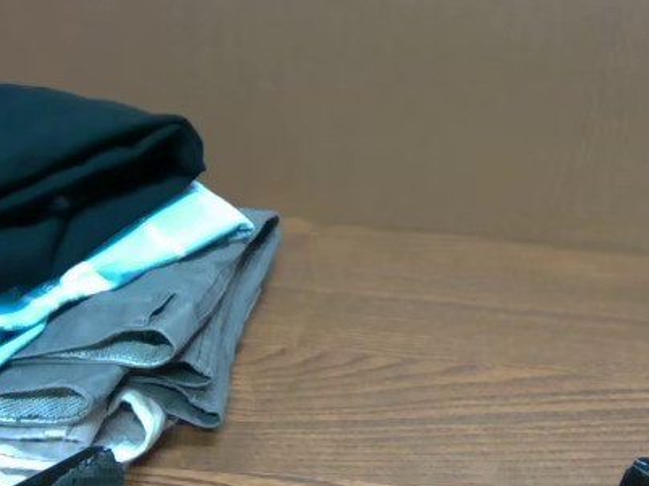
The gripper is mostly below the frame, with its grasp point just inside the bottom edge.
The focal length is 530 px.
Would the gripper have to move left or right to meet the black garment near x=8, y=170? Answer: left
How far is the black garment near x=8, y=170 beyond where the jaws currently end, along the gripper axis? (Unit: centimetres) Answer: 21.0cm
